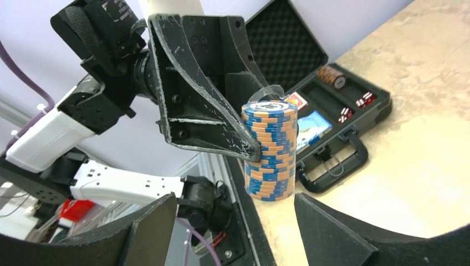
> Please say whether the case handle @ (x=353, y=163) lies to the right of the robot's hand. Reply YES or NO.
YES
> What is the depth value of the case handle @ (x=353, y=163)? Measure in millimeters.
448mm
